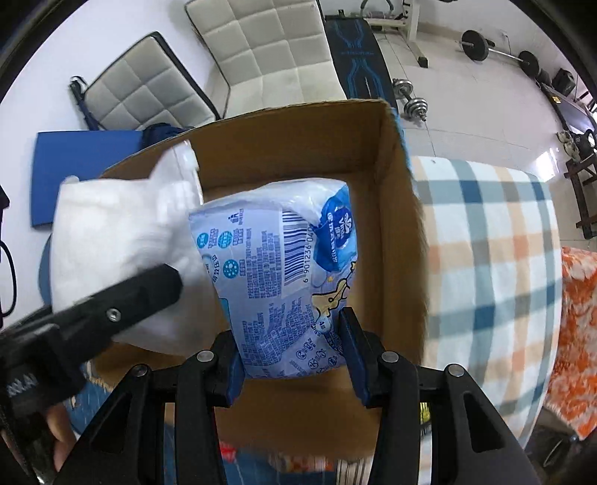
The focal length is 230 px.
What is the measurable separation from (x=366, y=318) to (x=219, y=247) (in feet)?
0.46

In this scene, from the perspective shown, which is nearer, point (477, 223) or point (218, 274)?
point (218, 274)

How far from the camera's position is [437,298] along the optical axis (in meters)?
0.20

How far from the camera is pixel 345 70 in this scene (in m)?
0.86

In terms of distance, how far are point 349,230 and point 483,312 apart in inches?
8.32

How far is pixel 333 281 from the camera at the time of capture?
10.5cm

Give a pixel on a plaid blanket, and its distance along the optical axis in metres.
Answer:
[493,239], 0.192 metres

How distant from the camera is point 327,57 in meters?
0.59

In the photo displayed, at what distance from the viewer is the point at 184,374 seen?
0.07 metres

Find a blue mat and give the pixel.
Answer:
(86, 168)

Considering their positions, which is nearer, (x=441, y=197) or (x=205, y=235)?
(x=205, y=235)

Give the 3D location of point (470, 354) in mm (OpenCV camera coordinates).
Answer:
(192, 114, 183)

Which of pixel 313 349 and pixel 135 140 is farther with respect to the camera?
pixel 135 140

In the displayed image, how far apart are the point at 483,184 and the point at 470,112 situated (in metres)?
1.22

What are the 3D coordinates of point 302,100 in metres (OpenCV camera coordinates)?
(0.017, -0.481, 0.618)

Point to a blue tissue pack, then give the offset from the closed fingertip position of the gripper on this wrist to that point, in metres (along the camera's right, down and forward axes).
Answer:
(276, 269), offset (-0.009, -0.030, -0.046)

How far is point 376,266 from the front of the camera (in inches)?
7.15

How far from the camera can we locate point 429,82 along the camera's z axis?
2.992 feet

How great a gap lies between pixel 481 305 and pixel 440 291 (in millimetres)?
59

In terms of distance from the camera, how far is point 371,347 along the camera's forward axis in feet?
0.28
